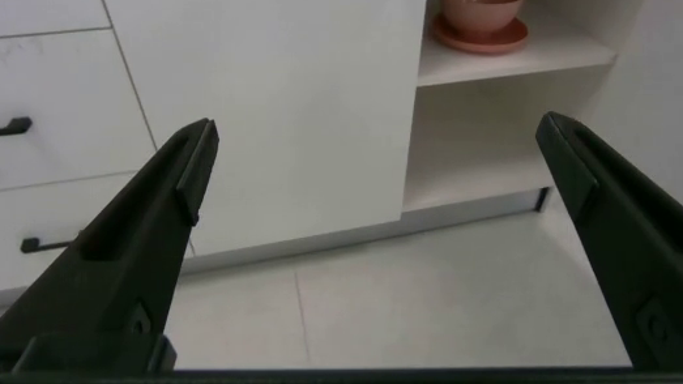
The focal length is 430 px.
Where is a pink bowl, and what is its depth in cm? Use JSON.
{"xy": [490, 9], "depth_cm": 69.0}
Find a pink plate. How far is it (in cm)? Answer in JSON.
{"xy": [502, 41], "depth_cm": 71.8}
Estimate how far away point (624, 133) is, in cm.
73.5
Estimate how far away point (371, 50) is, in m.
0.573
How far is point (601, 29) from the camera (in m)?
0.736
